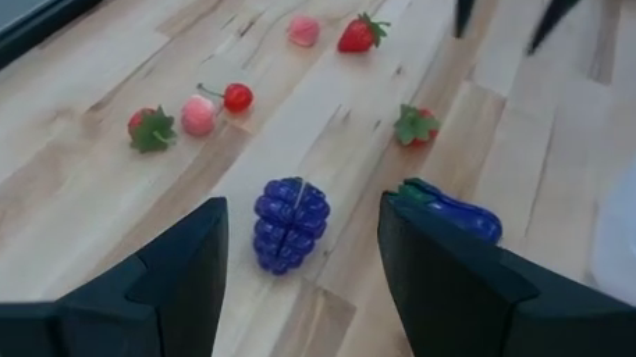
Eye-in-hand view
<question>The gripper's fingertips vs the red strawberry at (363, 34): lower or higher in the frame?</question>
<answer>Lower.</answer>
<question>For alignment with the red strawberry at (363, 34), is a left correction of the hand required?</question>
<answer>No.</answer>
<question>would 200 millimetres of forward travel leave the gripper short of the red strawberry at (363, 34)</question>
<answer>Yes.</answer>
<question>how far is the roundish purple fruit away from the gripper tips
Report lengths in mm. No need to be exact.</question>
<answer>183 millimetres.</answer>
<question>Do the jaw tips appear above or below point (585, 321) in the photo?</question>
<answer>Above.</answer>
